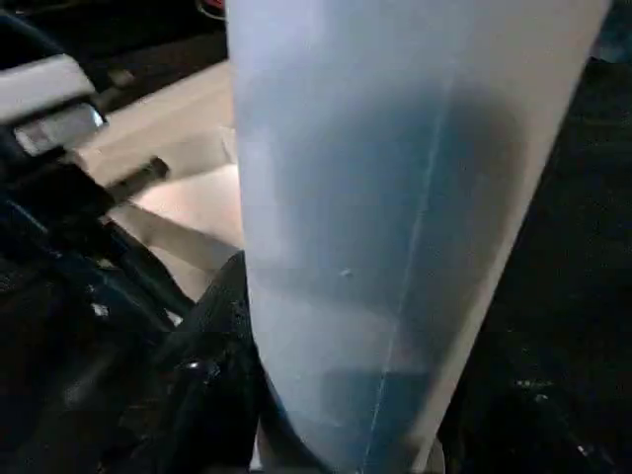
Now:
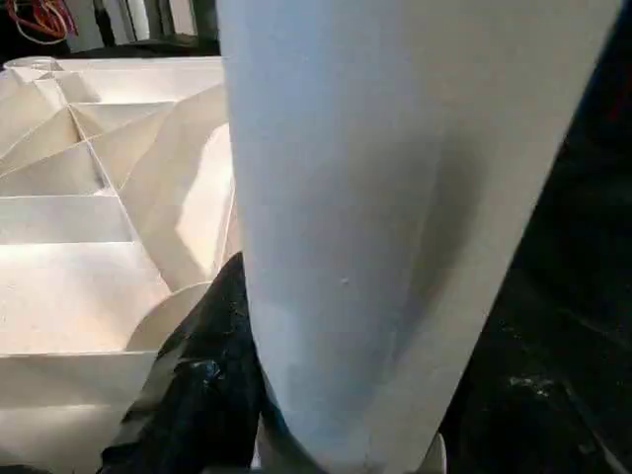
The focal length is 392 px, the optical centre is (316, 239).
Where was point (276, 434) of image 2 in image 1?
on the gripper
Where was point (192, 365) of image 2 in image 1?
on the gripper
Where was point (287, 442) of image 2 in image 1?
on the gripper
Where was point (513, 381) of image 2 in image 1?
on the gripper
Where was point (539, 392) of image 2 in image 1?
on the gripper
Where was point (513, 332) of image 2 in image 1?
on the gripper
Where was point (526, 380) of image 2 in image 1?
on the gripper
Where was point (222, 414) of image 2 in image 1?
on the gripper
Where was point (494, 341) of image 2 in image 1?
on the gripper
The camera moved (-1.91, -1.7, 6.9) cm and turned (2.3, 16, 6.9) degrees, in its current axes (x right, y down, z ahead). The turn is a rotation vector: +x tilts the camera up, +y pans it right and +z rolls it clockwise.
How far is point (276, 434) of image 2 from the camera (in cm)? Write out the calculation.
In image 1: it moves with the camera, so can't triangulate
Depth ≈ 7.9 cm
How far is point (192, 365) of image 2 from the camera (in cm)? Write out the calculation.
In image 1: it moves with the camera, so can't triangulate
Depth ≈ 6.2 cm
